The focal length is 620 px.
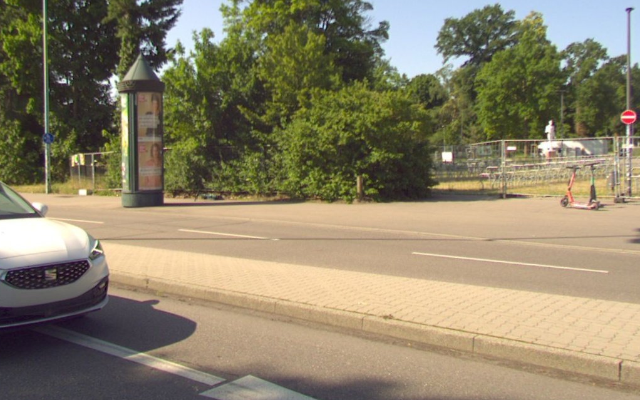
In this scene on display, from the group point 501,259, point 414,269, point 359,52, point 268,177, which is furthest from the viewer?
point 359,52

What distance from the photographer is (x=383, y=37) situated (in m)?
48.7

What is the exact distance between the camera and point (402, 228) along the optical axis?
15.6 metres

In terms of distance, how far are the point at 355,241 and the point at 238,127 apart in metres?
12.6

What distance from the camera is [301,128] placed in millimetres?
22304

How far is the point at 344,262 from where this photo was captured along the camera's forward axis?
398 inches

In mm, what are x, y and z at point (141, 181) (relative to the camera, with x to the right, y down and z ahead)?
(-6251, -624, 21346)

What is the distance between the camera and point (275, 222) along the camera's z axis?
16911 millimetres

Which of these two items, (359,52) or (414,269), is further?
(359,52)

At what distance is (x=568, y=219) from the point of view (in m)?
17.0

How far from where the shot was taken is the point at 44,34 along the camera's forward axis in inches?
1208

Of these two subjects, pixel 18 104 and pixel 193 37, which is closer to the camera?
pixel 193 37

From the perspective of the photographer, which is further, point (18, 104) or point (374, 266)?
point (18, 104)

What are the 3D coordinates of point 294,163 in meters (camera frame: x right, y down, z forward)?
(-0.97, -1.29, 22.72)

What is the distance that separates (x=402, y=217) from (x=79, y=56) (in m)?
27.9

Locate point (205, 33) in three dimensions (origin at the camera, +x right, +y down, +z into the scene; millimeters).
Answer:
(-4816, -6784, 25501)

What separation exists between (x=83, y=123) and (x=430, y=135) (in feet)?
72.5

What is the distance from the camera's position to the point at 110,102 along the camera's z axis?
3793cm

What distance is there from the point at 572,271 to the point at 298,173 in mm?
14431

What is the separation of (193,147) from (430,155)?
9279 millimetres

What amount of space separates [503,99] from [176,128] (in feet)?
201

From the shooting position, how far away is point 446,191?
89.4ft

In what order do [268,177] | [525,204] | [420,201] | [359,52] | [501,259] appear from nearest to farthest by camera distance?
[501,259] → [525,204] → [420,201] → [268,177] → [359,52]
